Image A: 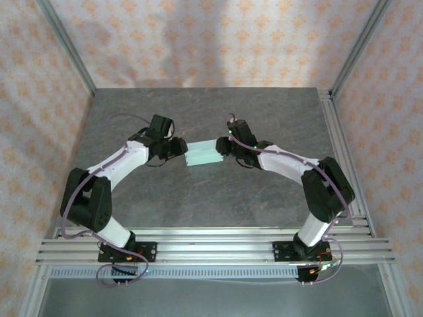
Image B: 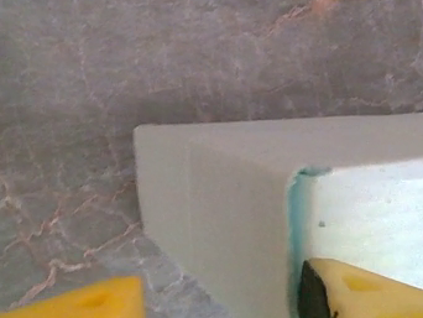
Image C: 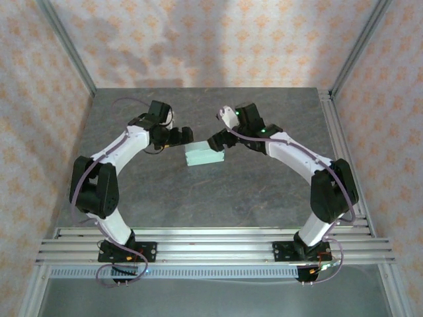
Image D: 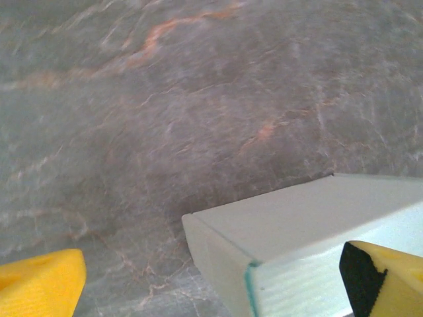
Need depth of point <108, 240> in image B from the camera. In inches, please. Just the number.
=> 7.2
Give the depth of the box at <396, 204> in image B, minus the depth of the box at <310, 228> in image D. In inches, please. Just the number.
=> -1.2
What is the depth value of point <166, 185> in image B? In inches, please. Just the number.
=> 6.2
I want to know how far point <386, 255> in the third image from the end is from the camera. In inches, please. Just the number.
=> 4.0
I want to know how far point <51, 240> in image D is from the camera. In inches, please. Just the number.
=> 6.7
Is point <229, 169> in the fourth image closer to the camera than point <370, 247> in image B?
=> No
